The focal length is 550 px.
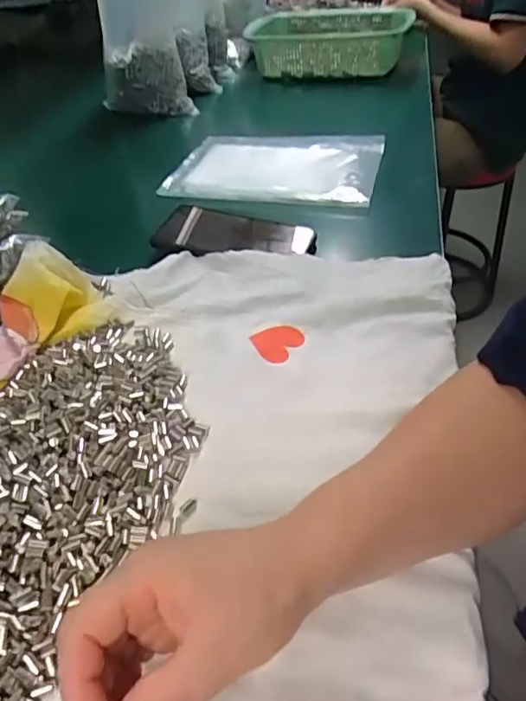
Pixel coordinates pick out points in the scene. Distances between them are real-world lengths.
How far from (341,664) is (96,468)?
0.613ft

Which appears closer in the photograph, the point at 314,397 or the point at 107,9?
the point at 314,397

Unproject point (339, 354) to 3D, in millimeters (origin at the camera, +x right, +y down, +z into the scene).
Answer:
(62, 3, 446)

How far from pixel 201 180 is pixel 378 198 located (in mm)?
227

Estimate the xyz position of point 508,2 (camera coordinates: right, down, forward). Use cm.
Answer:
(42.9, -60.9, 97.0)

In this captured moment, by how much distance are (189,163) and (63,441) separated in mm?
497

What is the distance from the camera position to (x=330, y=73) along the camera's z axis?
0.983 meters

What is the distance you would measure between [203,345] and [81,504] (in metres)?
0.170

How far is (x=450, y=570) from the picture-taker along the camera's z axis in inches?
12.21

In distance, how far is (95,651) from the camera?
0.695 feet

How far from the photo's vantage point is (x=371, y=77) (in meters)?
0.968

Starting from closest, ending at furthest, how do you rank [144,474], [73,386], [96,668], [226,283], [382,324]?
[96,668] < [144,474] < [73,386] < [382,324] < [226,283]

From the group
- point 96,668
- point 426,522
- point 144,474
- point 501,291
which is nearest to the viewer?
point 96,668

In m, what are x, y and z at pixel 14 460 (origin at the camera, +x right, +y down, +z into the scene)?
(-0.156, 0.069, 0.348)

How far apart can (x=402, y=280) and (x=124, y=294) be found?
259mm

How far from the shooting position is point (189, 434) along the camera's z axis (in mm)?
393

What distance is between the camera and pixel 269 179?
0.685m

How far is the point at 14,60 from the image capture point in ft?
3.912

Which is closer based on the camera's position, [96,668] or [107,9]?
[96,668]

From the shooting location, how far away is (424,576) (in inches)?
12.19

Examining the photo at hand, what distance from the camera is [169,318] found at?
19.44 inches

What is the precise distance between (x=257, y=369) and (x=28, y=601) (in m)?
0.226

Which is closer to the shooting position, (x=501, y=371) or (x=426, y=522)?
(x=426, y=522)
